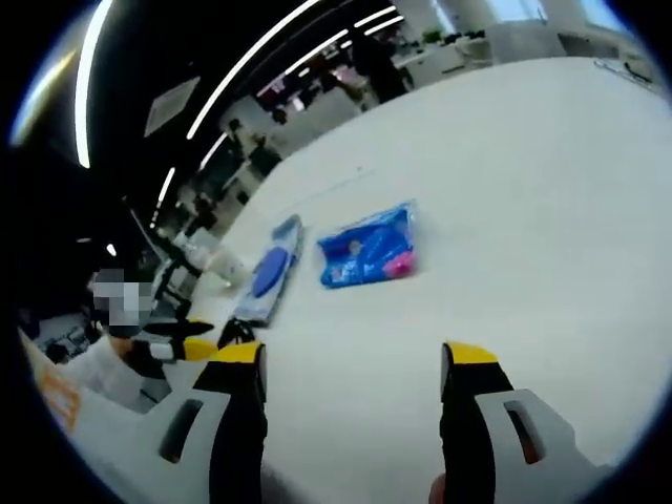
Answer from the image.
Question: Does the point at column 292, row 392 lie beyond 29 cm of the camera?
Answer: No.

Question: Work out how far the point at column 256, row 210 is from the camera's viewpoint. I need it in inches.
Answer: 30.3 in.

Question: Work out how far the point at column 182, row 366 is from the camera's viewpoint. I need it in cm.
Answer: 39.3 cm.

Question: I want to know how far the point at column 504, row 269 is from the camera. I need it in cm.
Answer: 16.4 cm.

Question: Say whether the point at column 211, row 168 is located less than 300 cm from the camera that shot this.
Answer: No.

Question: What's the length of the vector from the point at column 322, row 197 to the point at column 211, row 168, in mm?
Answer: 4718 mm.

